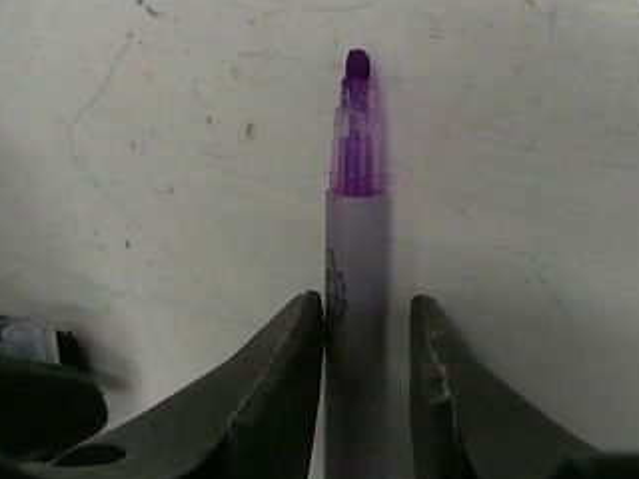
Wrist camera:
The left-right offset of the purple pen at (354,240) with respect to the end effector is 0.2 cm left.
